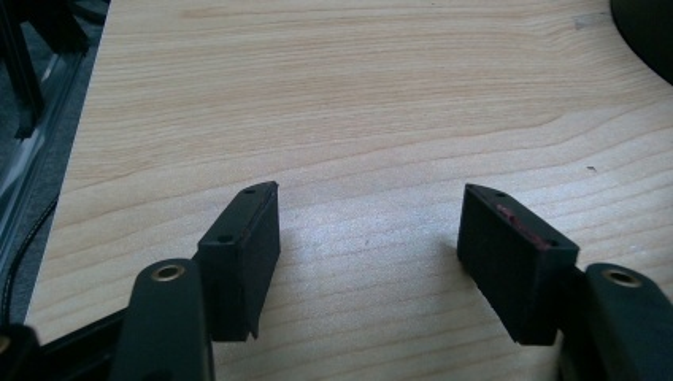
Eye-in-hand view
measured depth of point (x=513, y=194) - 118 mm
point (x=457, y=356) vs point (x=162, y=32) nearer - point (x=457, y=356)
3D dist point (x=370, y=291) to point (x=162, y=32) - 151 mm
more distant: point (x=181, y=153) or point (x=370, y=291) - point (x=181, y=153)
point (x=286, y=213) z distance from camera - 114 mm
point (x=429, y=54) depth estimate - 154 mm
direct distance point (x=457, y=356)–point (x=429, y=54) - 123 mm
